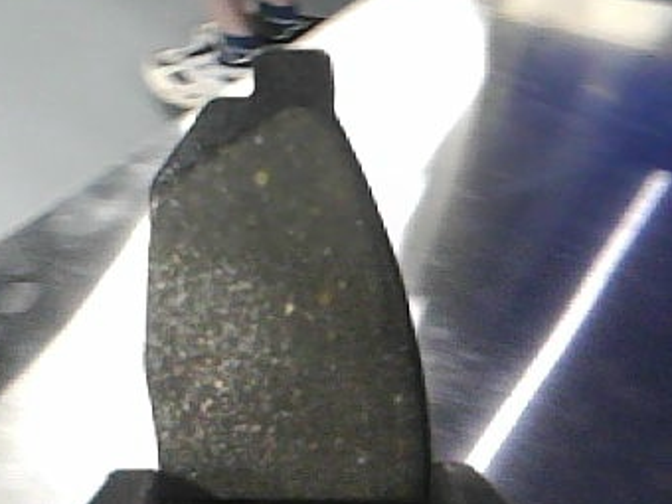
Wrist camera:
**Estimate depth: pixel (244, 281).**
121 mm.

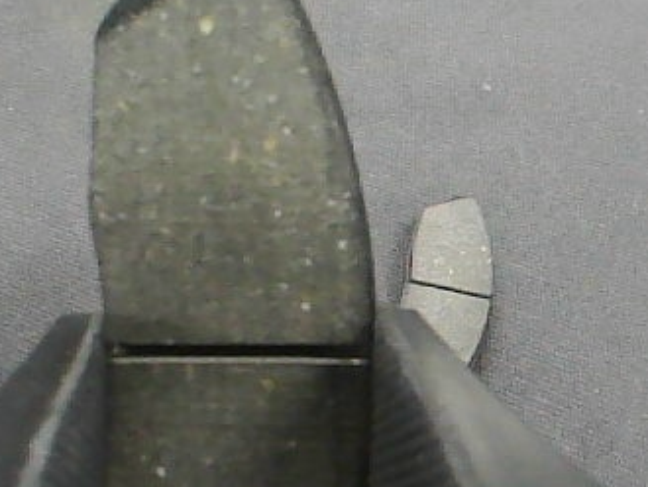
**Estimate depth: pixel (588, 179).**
451 mm.

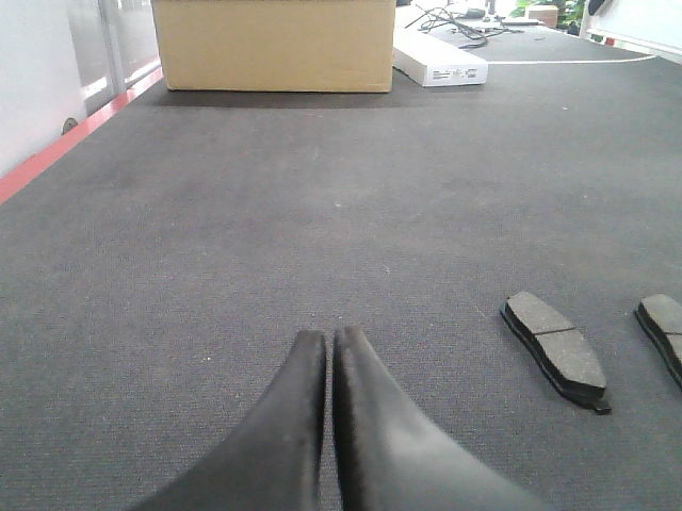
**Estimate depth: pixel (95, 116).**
902 mm.

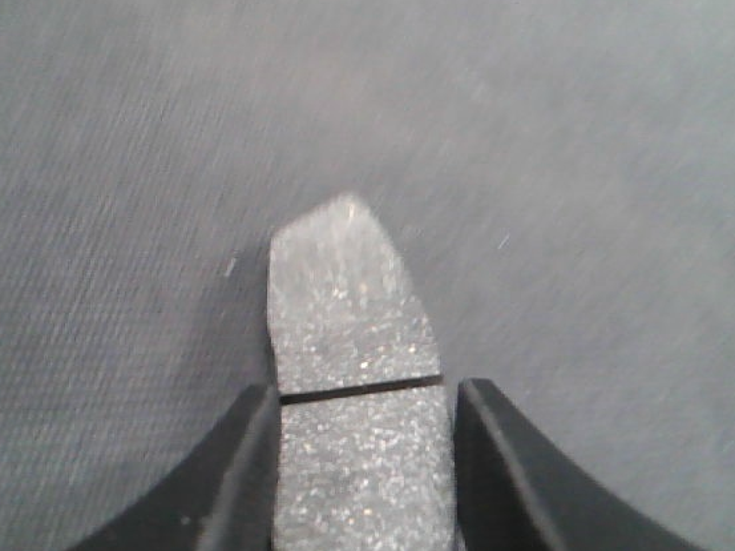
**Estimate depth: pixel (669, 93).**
247 mm.

